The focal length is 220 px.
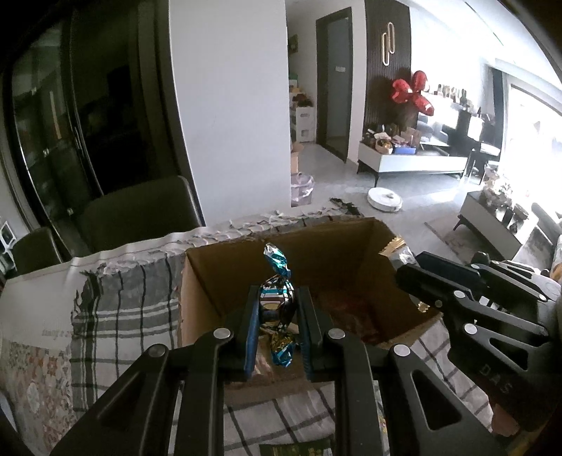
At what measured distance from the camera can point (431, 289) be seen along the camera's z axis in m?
0.096

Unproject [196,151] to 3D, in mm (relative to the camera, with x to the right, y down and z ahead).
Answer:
(-448, -475, 1048)

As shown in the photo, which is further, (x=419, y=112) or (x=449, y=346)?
(x=419, y=112)

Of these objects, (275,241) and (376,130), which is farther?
(376,130)

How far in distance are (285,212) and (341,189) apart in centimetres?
167.7

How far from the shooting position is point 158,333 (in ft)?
0.948

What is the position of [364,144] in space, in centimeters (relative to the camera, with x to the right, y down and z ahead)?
(90.4, -99.4, 199.5)

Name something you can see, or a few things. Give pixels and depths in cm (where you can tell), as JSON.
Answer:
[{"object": "green packet", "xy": [295, 449]}, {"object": "dark chair", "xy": [137, 210], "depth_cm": 47.6}, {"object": "cardboard box", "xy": [204, 281], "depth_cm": 24.4}, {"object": "twist-wrapped candy", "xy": [276, 304], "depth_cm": 10.6}, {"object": "checked tablecloth", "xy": [119, 316], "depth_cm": 30.4}]

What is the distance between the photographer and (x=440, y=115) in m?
1.973

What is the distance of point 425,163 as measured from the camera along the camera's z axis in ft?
6.543

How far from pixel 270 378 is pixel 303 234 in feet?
0.499

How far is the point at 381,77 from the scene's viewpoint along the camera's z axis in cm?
160.1

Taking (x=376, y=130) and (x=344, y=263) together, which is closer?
(x=344, y=263)

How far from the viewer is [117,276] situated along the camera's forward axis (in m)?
0.374

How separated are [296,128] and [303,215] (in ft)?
9.915

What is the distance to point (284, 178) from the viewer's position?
1.332m

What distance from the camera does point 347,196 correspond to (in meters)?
1.924

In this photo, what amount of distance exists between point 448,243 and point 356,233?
1.765 metres
